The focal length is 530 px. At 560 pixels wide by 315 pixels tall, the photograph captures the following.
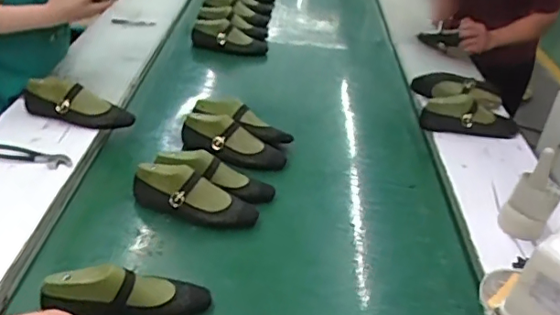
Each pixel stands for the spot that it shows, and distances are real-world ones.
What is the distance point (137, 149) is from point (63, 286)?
572mm

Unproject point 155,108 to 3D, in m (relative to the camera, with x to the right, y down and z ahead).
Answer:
(-0.359, -0.141, 1.536)

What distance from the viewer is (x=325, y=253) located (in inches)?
42.04

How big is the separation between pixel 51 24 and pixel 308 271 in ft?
3.086

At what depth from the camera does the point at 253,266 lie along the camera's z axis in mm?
1027

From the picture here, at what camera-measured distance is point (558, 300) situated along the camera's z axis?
30.37 inches

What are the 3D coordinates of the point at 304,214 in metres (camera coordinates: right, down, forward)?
(0.053, 0.125, 1.171)

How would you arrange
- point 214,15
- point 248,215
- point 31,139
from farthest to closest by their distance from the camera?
1. point 214,15
2. point 31,139
3. point 248,215

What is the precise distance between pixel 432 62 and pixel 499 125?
504mm

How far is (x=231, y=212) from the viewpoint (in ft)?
3.630

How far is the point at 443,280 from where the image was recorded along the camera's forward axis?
3.383ft

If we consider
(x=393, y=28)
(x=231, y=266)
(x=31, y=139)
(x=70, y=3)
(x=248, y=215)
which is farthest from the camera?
(x=393, y=28)

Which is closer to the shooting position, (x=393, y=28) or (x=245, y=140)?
(x=245, y=140)

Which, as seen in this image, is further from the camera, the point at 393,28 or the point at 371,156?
the point at 393,28

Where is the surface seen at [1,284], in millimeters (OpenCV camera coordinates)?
(-470, 214, 903)

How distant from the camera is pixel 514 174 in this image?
4.058 feet

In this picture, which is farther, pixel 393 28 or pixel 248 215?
pixel 393 28

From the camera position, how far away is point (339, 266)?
104.4 cm

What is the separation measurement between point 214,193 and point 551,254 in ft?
2.084

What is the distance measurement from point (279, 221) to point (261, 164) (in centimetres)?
17.9

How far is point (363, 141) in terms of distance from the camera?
140.9 cm

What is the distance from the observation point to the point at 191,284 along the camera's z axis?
3.149 ft

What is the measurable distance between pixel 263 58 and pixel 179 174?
3.061ft
